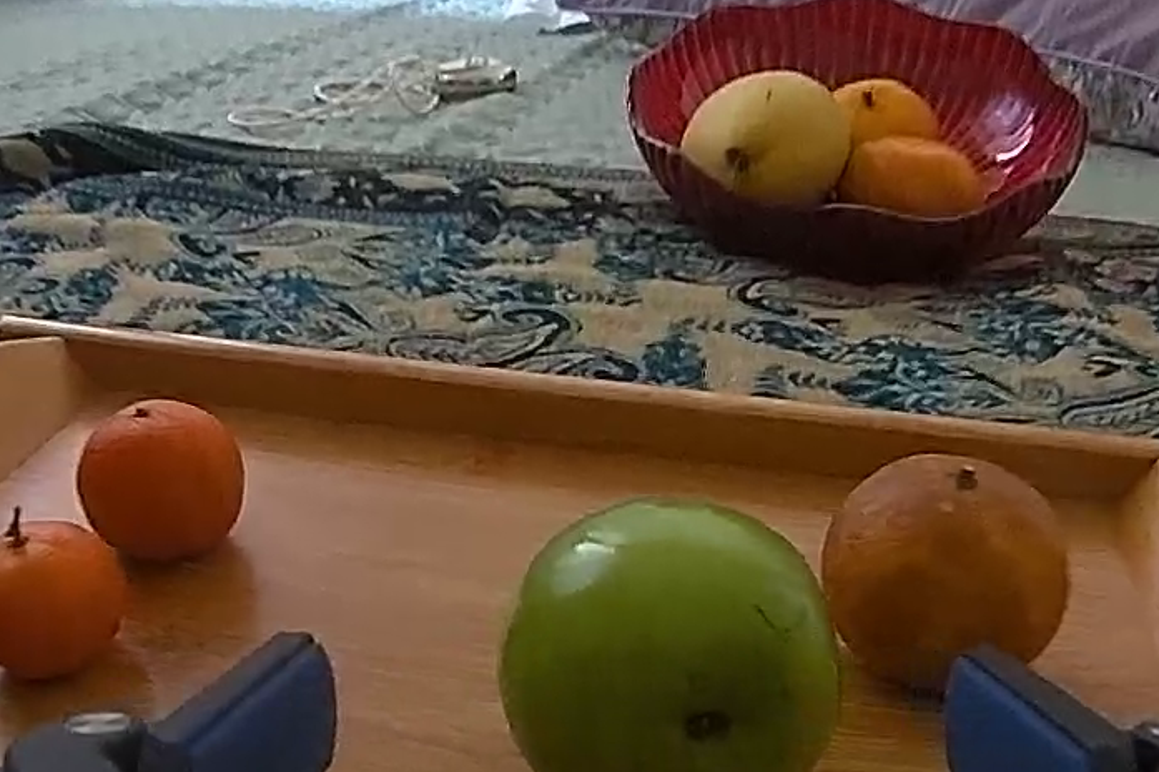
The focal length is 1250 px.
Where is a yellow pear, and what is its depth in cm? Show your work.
Position in the image: (765, 133)
Edges: (702, 100), (843, 171)
Size in the image = √((843 − 702)² + (171 − 100)²) = 158 px
Actual size ≈ 6.9 cm
Depth = focal length × actual size / size in the image = 1250 × 6.9 / 158 = 54.6 cm
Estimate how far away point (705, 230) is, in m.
0.545
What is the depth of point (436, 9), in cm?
127.9
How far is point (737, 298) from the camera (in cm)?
46.6
